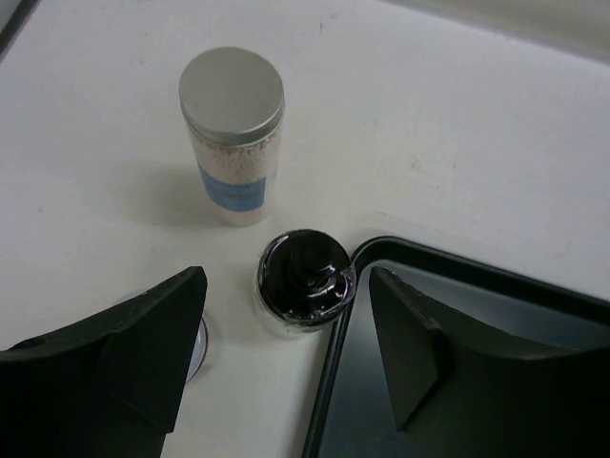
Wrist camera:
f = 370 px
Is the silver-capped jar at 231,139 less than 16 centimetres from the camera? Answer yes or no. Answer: no
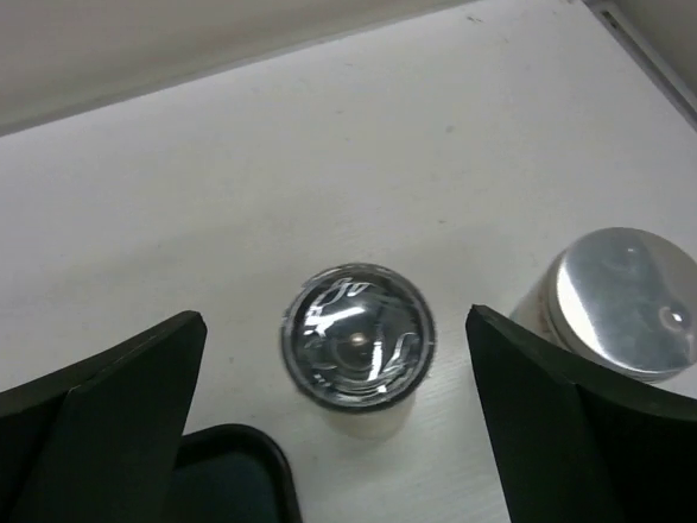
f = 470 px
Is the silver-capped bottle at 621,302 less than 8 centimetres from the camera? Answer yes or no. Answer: no
